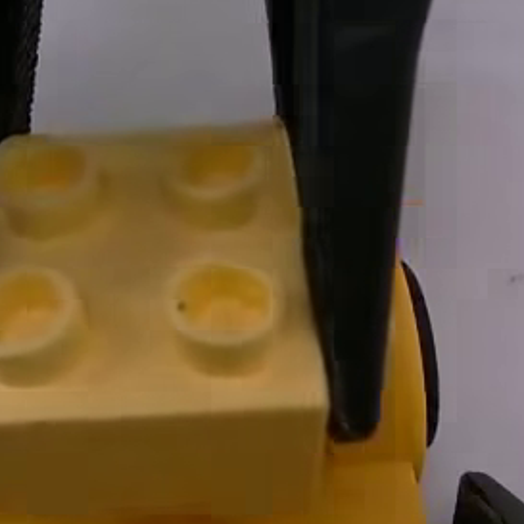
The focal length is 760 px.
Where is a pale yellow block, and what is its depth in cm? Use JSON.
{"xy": [135, 450], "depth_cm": 6.7}
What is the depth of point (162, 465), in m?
0.069
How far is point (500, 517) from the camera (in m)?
0.081
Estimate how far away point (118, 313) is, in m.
0.069
